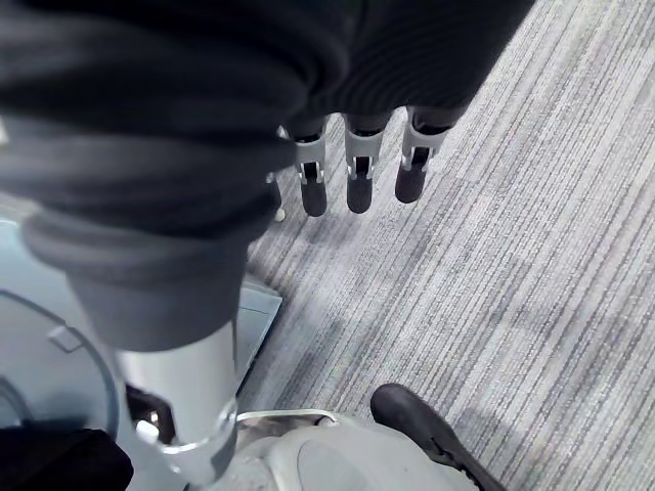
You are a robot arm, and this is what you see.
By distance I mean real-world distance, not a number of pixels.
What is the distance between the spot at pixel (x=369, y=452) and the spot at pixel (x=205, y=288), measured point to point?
0.198 m
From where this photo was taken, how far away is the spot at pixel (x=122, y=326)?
0.065 m
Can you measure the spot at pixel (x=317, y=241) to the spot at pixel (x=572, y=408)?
0.397 m
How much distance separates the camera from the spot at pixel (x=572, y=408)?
0.371 m
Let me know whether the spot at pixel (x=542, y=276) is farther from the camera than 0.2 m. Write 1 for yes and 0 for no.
1
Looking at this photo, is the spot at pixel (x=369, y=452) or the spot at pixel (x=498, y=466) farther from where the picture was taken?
the spot at pixel (x=498, y=466)
